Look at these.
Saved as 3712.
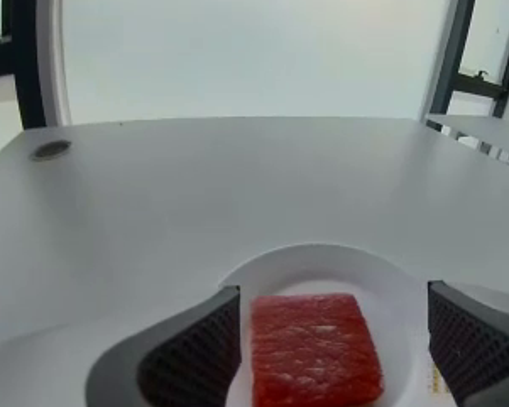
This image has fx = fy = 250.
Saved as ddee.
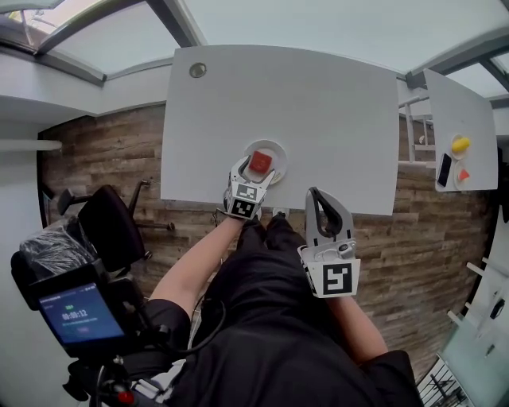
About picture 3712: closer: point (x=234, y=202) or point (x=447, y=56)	Point (x=234, y=202).
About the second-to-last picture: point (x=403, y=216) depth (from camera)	242 mm.
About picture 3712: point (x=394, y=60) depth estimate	888 mm.
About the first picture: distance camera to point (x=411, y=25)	806 mm.
